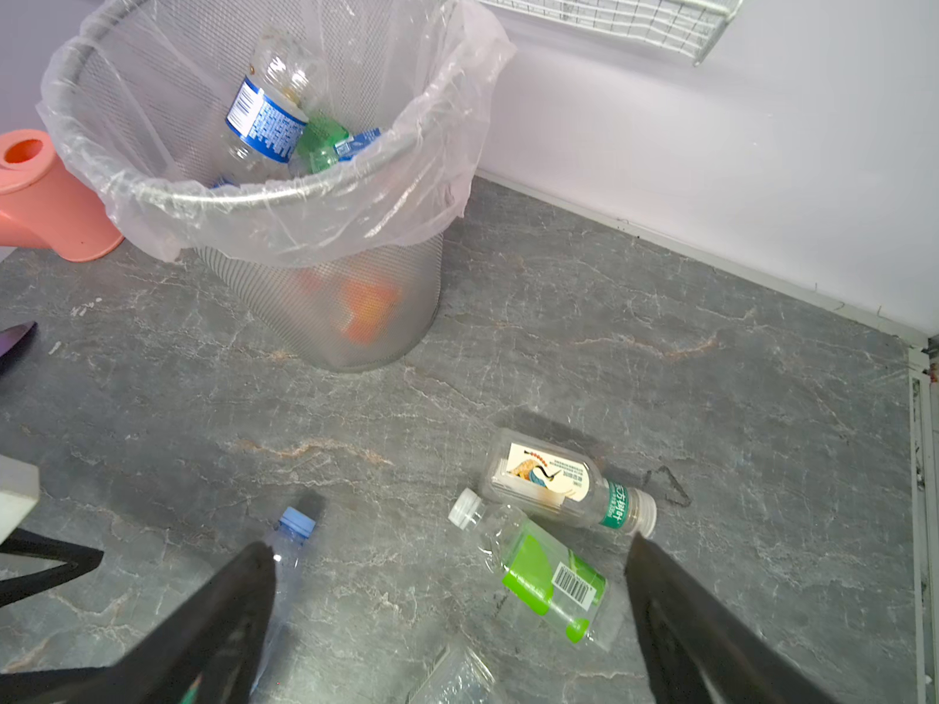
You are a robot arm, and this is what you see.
The green-labelled bottle @ (546, 575) is the target. How far do I shift sideways and vertically to align? In mm, please. No need to be exact. Right: 83 mm, down: 227 mm.
Would moving the gripper 90 mm in its pointing direction leave it still before the green-labelled bottle @ (546, 575)? Yes.
